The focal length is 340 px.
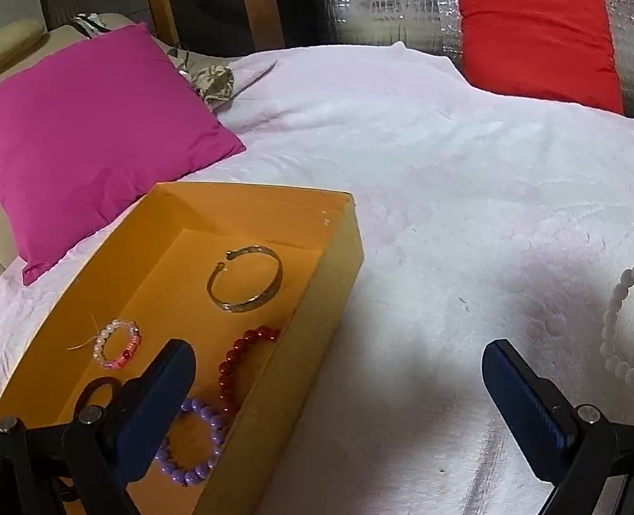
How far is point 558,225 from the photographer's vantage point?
0.240 metres

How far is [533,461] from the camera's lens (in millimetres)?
65

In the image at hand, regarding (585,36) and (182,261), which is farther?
(585,36)

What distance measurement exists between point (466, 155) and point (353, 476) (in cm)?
34.4

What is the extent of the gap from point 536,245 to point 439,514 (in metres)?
0.212

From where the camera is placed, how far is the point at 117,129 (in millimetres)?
386

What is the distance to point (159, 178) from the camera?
1.390 ft

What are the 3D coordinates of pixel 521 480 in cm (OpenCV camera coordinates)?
(10.6, 12.1, 12.6)

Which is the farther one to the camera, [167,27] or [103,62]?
[167,27]

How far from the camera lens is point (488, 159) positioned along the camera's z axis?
1.104ft

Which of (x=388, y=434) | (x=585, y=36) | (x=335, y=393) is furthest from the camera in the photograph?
(x=585, y=36)

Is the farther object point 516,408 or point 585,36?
point 585,36

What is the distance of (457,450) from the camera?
15.1 cm

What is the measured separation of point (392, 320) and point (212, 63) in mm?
774

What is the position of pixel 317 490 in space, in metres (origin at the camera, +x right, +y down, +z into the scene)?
(-0.002, 0.126, 0.151)

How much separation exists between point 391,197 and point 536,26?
64.0 cm

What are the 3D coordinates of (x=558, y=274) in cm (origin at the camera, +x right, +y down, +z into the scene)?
(18.3, 1.5, 21.0)

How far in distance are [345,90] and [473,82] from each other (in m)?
0.316

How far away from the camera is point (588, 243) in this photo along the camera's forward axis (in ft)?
0.716

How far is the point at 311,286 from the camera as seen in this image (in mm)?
173

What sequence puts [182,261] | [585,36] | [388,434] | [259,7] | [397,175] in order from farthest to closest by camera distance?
1. [259,7]
2. [585,36]
3. [397,175]
4. [182,261]
5. [388,434]

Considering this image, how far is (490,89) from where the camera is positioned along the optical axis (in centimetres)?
57.1

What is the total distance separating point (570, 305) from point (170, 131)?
502mm
